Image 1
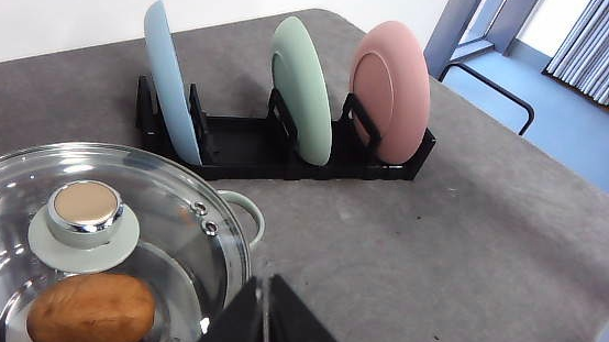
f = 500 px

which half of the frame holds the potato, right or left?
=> left
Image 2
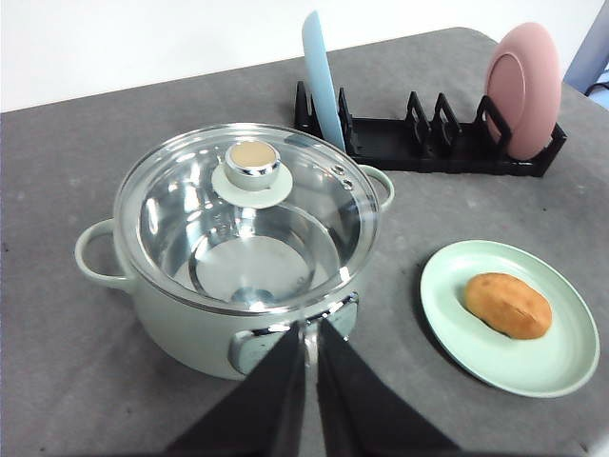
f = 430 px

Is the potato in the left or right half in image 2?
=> right
